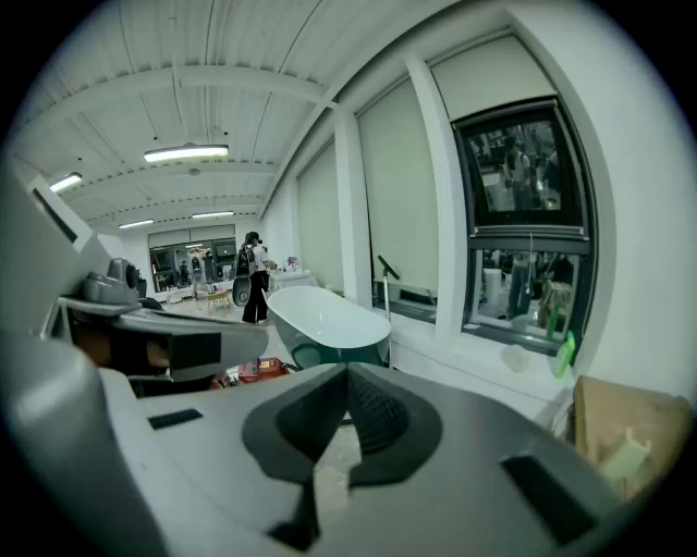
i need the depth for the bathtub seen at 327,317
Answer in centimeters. 170.8
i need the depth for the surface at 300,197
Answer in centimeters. 279.4
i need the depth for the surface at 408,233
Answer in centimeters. 122.7
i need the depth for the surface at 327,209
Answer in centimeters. 207.1
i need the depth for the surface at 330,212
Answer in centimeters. 201.5
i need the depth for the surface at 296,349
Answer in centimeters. 119.7
